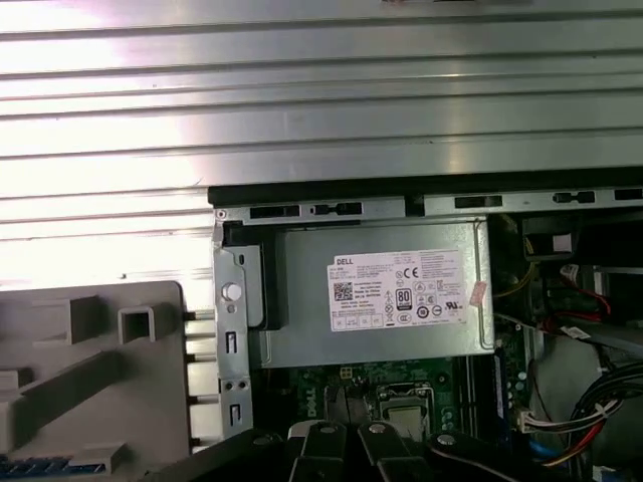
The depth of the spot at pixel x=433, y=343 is 22.5 centimetres.
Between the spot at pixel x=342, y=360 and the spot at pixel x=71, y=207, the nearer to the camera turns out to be the spot at pixel x=342, y=360.
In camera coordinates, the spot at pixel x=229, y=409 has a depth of 20.6 centimetres.
